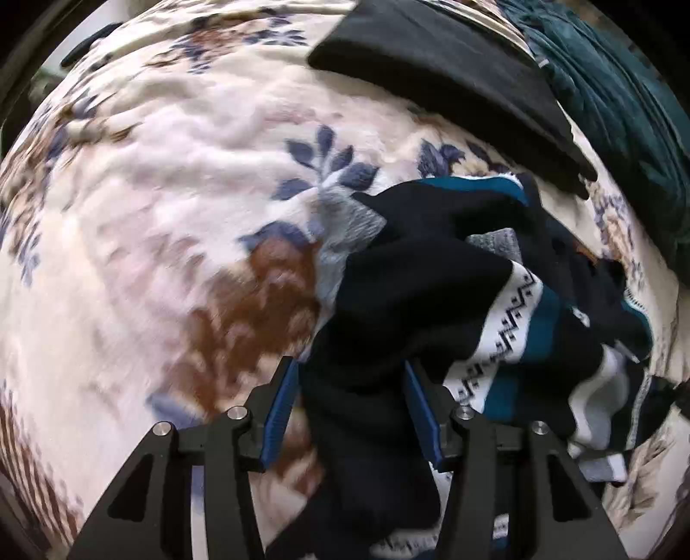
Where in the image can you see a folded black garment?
(444, 73)

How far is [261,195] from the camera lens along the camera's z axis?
0.135 metres

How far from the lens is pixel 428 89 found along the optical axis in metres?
0.149

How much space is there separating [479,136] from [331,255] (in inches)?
6.65

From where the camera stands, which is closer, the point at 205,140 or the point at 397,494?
the point at 397,494

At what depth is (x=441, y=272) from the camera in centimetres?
10.5

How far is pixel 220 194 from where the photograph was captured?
0.428ft

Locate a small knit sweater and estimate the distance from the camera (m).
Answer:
(436,280), 0.105 m

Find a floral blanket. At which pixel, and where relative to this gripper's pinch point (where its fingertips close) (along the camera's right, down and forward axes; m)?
[164,181], offset (-0.113, -0.106, -0.007)

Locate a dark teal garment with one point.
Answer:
(613,99)

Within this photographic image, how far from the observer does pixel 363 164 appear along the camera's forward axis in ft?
0.491

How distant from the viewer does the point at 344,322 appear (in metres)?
0.115

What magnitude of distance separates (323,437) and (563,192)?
296mm

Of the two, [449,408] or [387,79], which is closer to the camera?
[449,408]

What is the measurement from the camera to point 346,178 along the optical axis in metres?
0.146

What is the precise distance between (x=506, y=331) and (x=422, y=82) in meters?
0.182

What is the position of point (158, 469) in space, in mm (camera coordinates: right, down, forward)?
(-53, 49, 48)

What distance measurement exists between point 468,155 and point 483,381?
16.3 centimetres

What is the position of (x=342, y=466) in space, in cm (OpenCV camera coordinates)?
(-0.3, 8.3, 11.0)

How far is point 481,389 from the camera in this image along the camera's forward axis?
11.6cm

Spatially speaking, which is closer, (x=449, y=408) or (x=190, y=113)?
(x=449, y=408)
